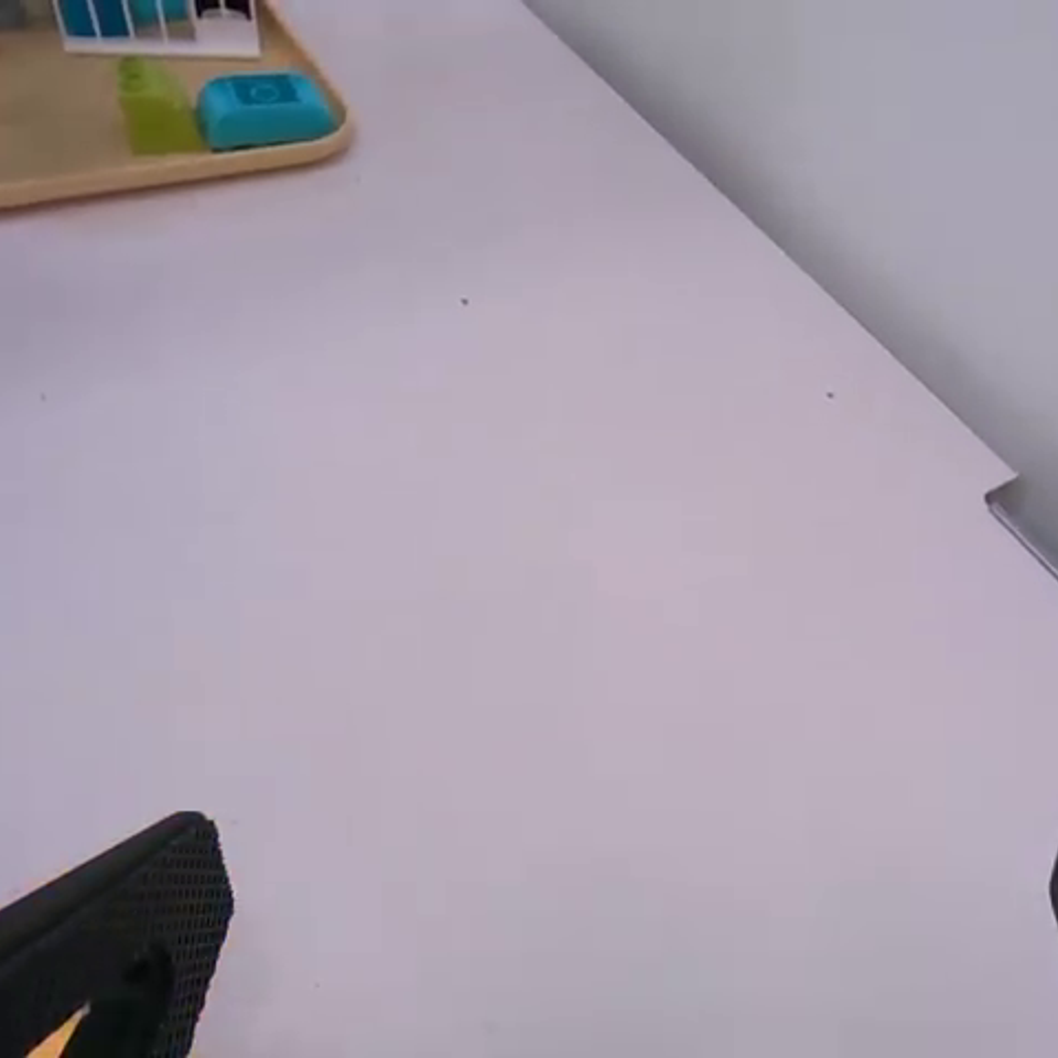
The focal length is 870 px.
(1) Could you tell me the width of the green block? Tell me briefly.
Solution: Maybe 3.2 cm.
(2) Work out how far the green block is from the camera's viewpoint. Tell me briefly.
Solution: Somewhere near 40.3 cm.
